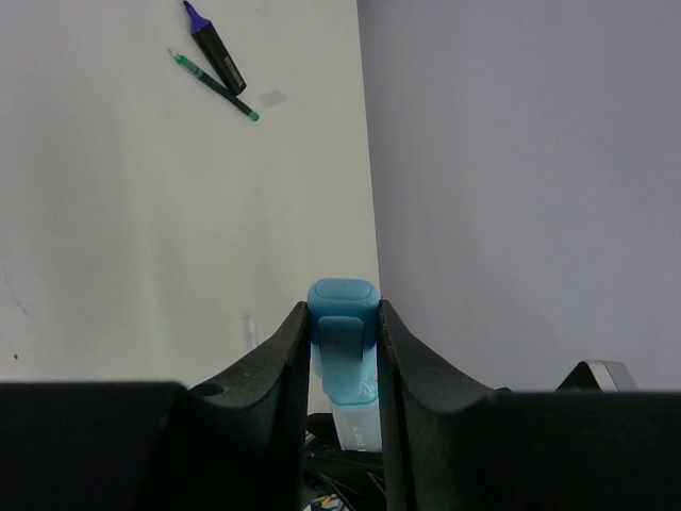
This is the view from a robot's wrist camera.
nearest to cam (the surface at (277, 86)|the surface at (52, 445)): The surface at (52, 445).
camera range to the surface at (121, 242): 354 mm.
the surface at (661, 188) camera depth: 587 mm.
the surface at (299, 438) camera range: 107 mm.
